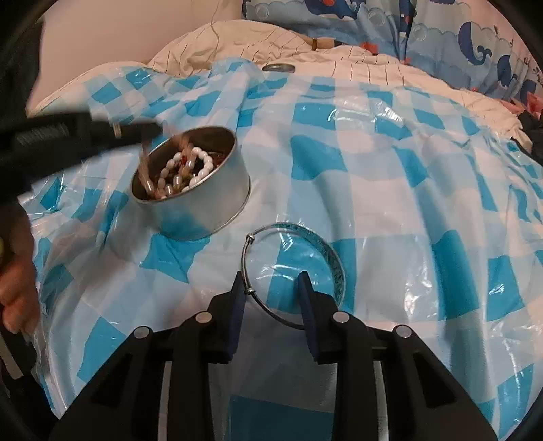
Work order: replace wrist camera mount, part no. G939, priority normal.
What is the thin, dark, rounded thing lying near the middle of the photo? It is a thin dark loop, like a ring of cord or wire.
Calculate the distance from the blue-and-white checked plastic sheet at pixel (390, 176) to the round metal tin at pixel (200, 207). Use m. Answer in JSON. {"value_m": 0.148}
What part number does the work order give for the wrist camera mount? G939
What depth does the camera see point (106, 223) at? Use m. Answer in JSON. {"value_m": 0.158}
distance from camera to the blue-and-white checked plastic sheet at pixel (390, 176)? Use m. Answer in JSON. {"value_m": 0.148}
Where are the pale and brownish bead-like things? They are inside the silver metal container.
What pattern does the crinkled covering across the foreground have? It has a blue and white checked pattern.
